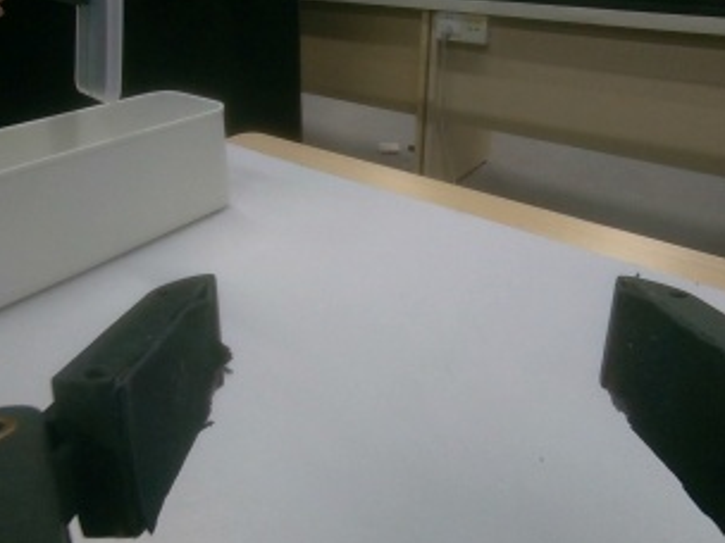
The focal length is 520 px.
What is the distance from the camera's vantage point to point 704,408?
0.07 m

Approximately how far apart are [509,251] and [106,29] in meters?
0.34

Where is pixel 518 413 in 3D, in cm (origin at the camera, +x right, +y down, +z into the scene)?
(8.6, 7.8, 28.4)

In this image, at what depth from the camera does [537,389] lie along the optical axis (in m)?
0.30

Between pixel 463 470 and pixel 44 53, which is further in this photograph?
pixel 44 53

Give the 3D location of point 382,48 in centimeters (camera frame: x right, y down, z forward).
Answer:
(7.4, -80.8, 187.1)

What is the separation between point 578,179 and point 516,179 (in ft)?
0.92

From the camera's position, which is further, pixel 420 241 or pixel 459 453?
pixel 420 241

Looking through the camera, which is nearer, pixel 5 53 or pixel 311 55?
pixel 5 53

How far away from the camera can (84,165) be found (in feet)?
1.20

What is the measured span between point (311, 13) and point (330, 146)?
0.76 m

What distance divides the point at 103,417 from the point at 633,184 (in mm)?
2545

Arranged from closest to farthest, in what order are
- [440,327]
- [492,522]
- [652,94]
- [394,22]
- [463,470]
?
[492,522]
[463,470]
[440,327]
[652,94]
[394,22]

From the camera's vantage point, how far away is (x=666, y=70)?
4.722 feet

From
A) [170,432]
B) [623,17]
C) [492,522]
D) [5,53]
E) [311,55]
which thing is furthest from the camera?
[311,55]

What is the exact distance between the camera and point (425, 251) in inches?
16.84

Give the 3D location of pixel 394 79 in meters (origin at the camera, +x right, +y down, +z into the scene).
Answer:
(0.119, -0.709, 1.910)

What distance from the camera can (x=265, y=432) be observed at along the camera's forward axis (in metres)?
0.27

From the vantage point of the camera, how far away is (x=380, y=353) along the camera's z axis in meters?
0.33

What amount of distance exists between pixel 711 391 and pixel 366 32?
2.01 meters

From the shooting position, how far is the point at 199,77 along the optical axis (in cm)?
127.8

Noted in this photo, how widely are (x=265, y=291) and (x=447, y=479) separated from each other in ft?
0.63

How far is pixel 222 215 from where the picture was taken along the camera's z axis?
0.48m
